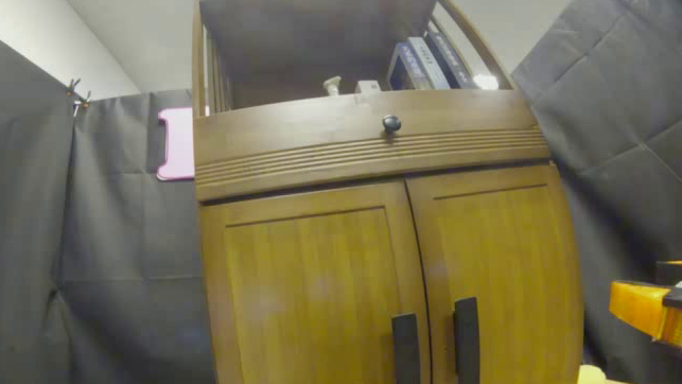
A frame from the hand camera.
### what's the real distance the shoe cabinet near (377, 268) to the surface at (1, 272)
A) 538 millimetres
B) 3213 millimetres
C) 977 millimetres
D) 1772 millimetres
C

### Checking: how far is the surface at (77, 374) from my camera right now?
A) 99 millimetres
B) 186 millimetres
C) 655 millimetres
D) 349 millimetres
C

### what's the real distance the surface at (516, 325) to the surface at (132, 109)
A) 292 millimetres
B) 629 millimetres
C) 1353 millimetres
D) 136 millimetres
C

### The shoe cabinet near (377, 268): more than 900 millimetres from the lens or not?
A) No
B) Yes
A

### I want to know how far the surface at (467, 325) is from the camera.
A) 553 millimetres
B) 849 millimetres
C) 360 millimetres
C

